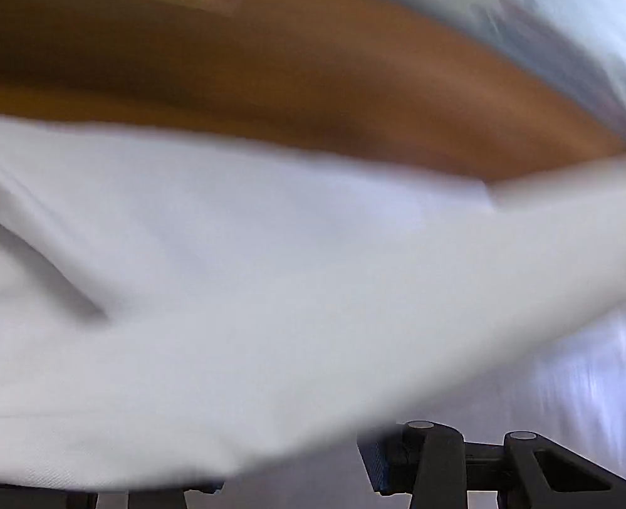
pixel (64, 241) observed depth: 18 cm
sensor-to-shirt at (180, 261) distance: 21 cm
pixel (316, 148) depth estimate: 37 cm
